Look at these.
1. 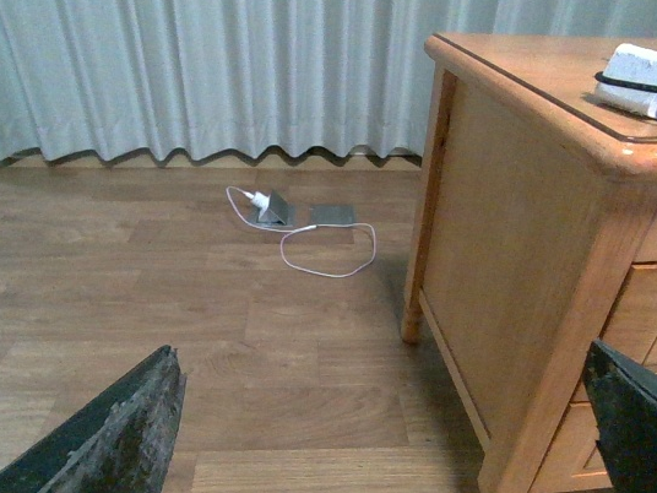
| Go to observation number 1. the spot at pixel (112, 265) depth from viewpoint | 3.8 ft. |
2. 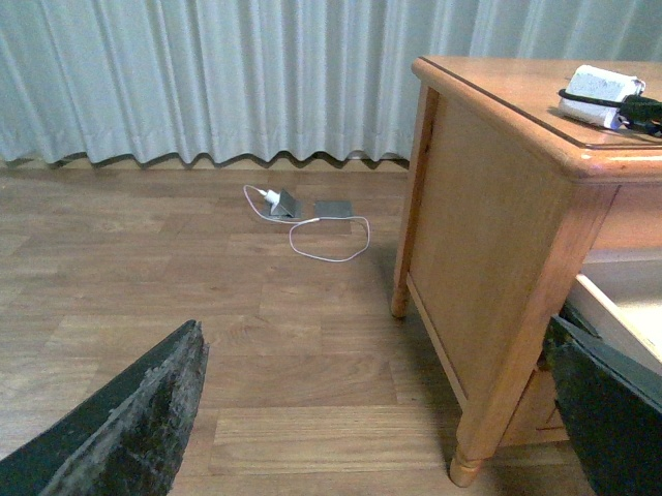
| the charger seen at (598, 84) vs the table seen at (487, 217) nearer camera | The charger. |
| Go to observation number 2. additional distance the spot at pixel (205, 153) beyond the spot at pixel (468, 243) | 3.8 ft. |
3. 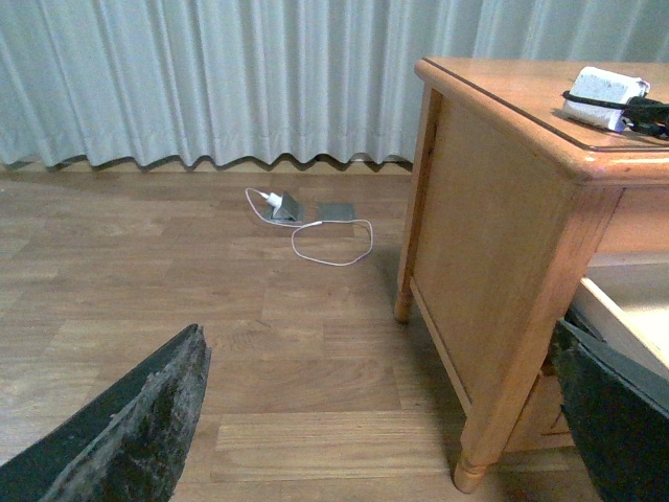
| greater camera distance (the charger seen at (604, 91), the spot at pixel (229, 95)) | The spot at pixel (229, 95). |
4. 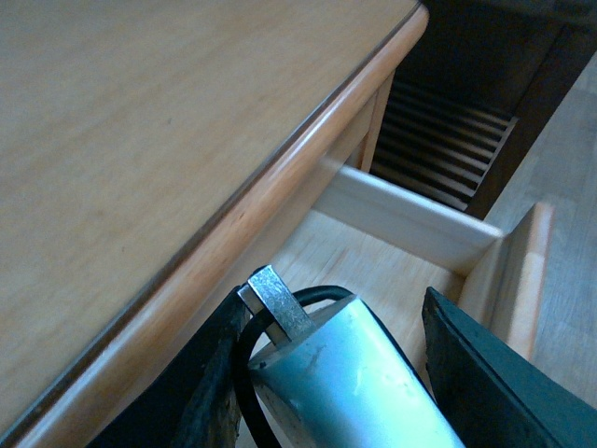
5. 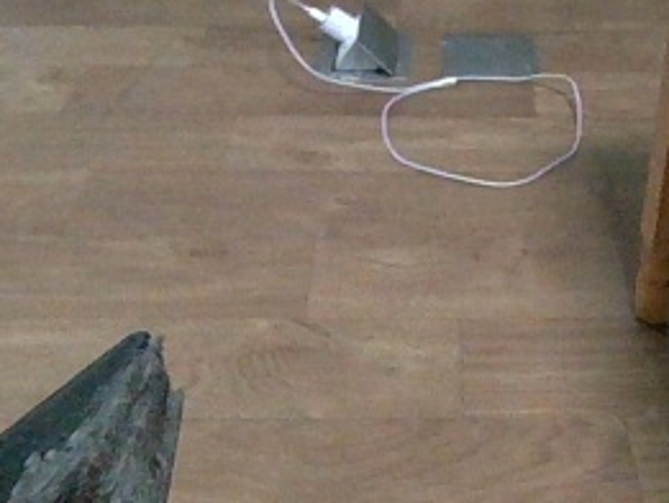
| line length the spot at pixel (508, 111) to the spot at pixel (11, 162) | 1.9 ft. |
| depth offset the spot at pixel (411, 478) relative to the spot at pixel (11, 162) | -1.3 ft. |
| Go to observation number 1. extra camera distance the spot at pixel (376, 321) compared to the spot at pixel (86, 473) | 3.0 ft. |
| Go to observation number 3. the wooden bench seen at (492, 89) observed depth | 1.5 ft. |
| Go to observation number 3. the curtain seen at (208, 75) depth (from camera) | 4.8 ft. |
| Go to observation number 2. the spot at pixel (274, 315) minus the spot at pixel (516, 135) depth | 1.9 ft. |
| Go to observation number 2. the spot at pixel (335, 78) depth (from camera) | 5.1 ft. |
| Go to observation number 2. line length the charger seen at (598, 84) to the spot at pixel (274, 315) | 2.5 ft. |
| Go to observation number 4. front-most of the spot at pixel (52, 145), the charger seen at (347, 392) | The charger seen at (347, 392). |
